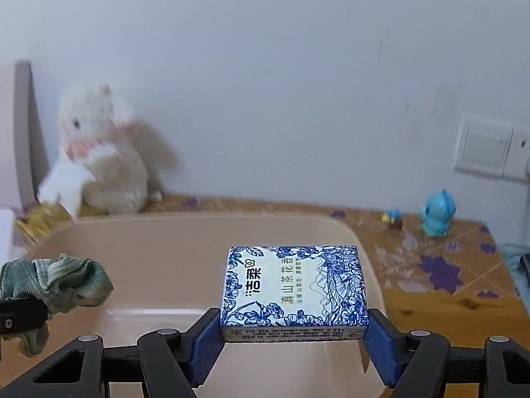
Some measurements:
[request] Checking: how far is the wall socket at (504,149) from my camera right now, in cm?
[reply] The depth is 48.1 cm.
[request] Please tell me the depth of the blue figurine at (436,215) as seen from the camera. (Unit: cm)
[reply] About 49.5 cm from the camera.
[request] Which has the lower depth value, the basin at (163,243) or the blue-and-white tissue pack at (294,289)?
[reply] the blue-and-white tissue pack
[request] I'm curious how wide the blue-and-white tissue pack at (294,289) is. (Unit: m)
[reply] It's about 0.056 m across.
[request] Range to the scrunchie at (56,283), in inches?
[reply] Around 6.9 in.
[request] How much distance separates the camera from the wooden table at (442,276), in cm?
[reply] The camera is 43.5 cm from the wooden table at (442,276).
